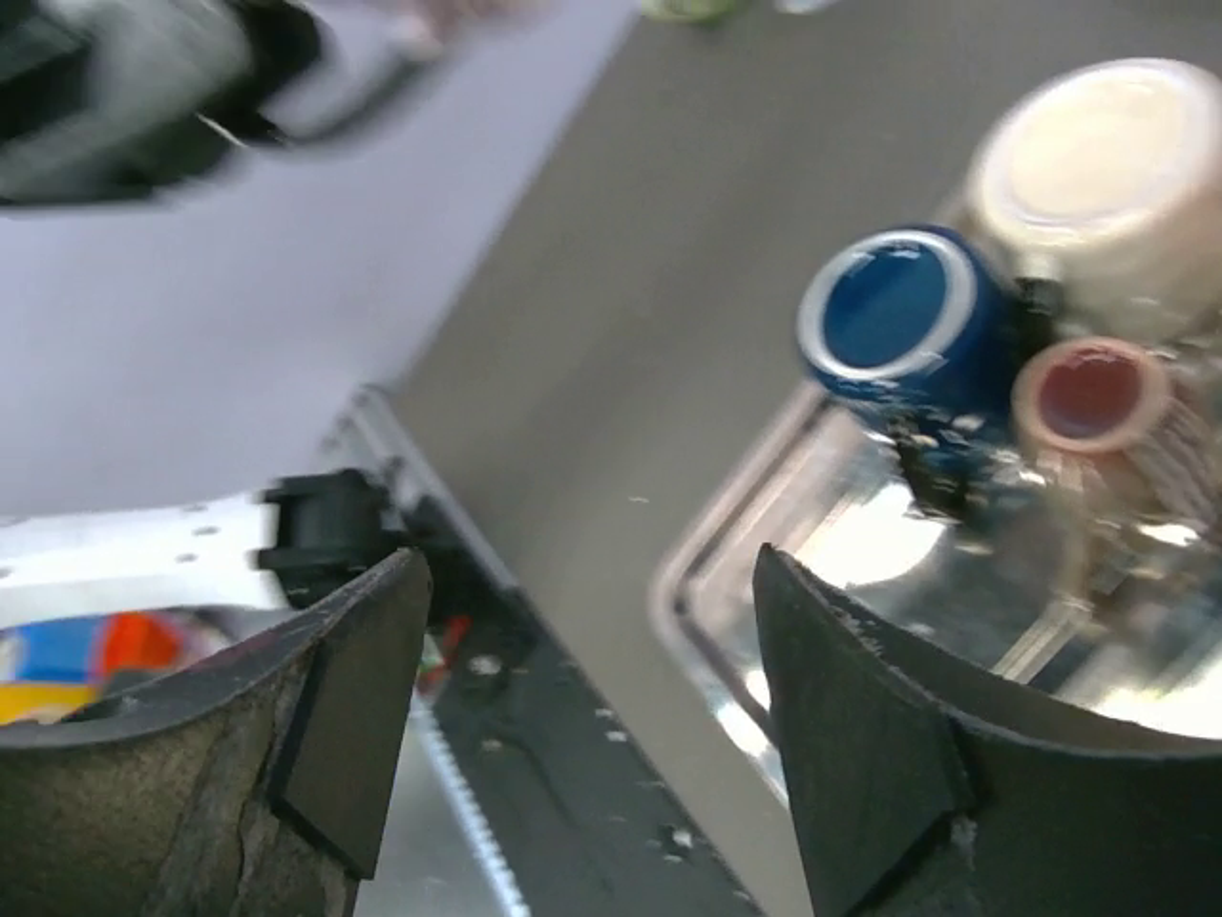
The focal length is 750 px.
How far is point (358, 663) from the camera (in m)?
0.106
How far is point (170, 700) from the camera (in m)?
0.077
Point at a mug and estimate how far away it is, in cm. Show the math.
Position in the image: (905, 319)
Edge pixels: (843, 251), (1001, 443)
Span in the image = √((1001 - 843)² + (443 - 251)²) = 249 px
Real span ≈ 11.0 cm
Depth = focal length × real span / span in the image = 750 × 11.0 / 249 = 33.1 cm
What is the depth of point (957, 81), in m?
0.434
